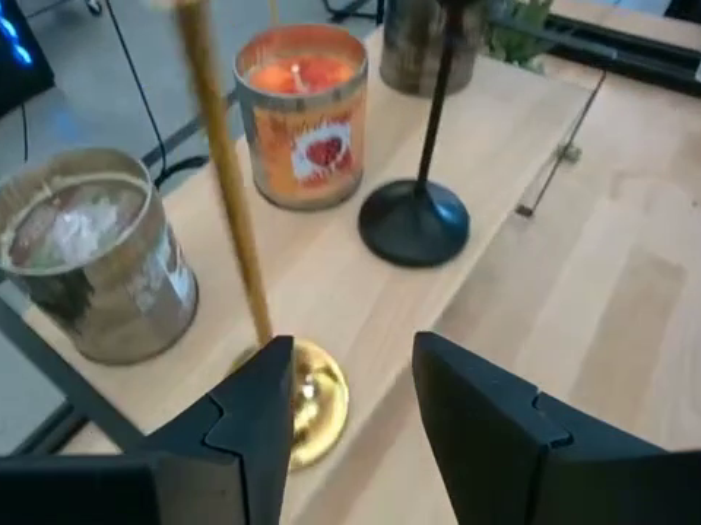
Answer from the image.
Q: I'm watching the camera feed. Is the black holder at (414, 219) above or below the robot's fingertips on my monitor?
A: Above.
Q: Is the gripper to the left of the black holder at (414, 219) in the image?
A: Yes.
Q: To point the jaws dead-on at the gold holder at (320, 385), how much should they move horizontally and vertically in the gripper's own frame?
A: Left by 0.3 centimetres; down by 8.1 centimetres.
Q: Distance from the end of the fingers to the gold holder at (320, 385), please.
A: ~13.3 centimetres.
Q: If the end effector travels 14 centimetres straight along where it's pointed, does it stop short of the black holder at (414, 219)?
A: Yes.
